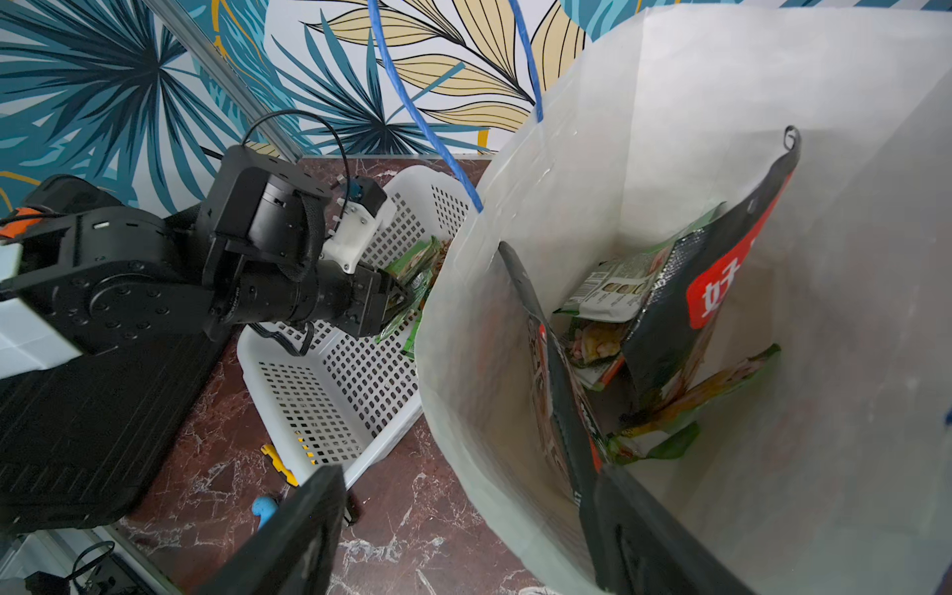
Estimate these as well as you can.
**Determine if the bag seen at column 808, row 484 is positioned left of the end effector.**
no

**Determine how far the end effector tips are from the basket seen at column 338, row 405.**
42 centimeters

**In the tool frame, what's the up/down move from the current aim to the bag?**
down 6 centimeters

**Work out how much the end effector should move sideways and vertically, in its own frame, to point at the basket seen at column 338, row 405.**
left 18 centimeters and down 25 centimeters

